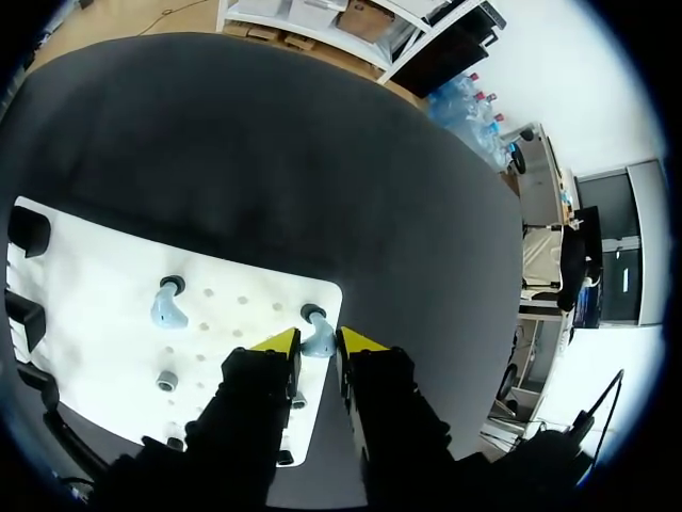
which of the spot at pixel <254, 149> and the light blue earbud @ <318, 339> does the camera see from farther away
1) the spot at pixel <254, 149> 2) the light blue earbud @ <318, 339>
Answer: 1
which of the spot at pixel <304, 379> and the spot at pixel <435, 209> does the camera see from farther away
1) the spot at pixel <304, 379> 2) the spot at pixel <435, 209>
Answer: 2
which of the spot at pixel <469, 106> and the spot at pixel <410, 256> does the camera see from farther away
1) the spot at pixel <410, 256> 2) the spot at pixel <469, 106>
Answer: 2
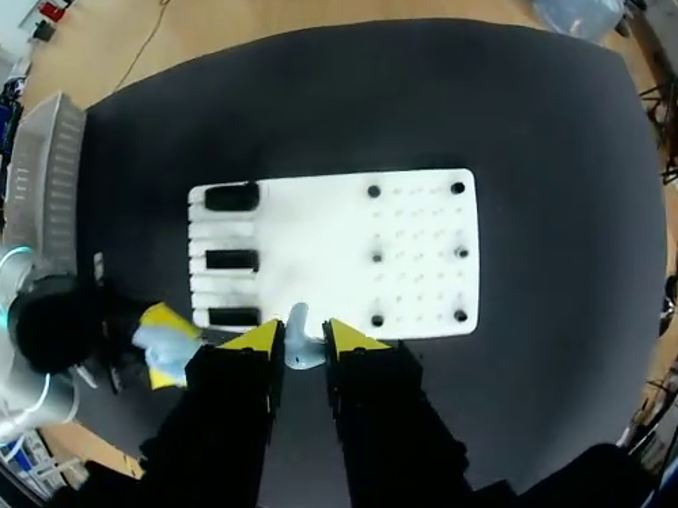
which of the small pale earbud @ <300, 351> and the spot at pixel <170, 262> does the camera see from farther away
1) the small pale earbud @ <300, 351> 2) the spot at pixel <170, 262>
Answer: 2
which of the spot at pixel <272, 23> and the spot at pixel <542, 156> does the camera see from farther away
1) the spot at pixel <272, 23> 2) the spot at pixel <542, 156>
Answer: 1
